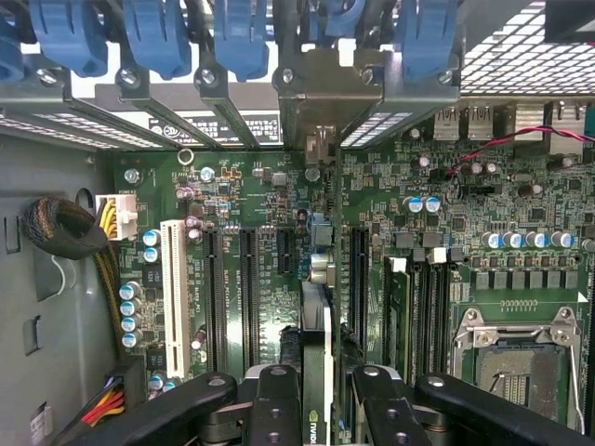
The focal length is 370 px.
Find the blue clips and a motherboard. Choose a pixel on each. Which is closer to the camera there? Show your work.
Blue clips: pixel (241, 36), depth ≈ 7.9 cm
Motherboard: pixel (279, 213), depth ≈ 20.5 cm
Comparison: 7.9 < 20.5
Closer: blue clips
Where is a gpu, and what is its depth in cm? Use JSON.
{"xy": [315, 373], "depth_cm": 12.6}
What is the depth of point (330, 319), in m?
0.131
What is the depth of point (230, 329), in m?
0.210
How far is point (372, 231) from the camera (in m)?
0.207
